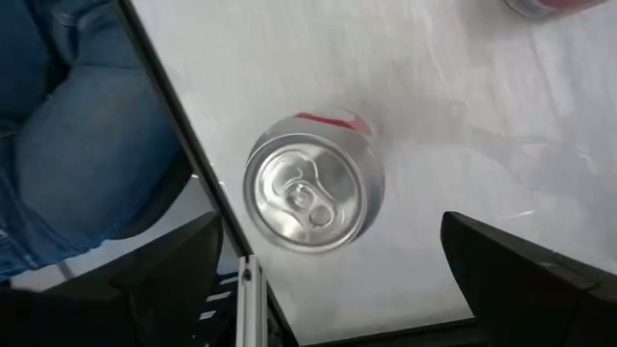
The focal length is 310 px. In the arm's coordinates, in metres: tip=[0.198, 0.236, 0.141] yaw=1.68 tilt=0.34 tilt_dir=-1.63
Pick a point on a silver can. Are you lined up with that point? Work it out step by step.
Silver can: pixel (313, 174)
Spot straight below the gripper: (349, 204)
Error right in the picture ≈ -0.016 m
Error up in the picture ≈ 0.011 m
Picture right, in the arm's axes = (cos(yaw), sin(yaw)) = (cos(1.68), sin(1.68)) = (-0.109, 0.994)
Picture up, in the arm's axes = (-sin(yaw), cos(yaw)) = (-0.994, -0.109)
Move = error right × picture right + error up × picture up = -0.016 × (-0.109, 0.994) + 0.011 × (-0.994, -0.109) = (-0.009, -0.017) m
New position = tip + move = (0.198, 0.236) + (-0.009, -0.017) = (0.189, 0.219) m
Distance to move = √((-0.009)² + (-0.017)²) = 0.019 m
Lined up (within 0.02 m)? 0.019 < 0.02, so yes
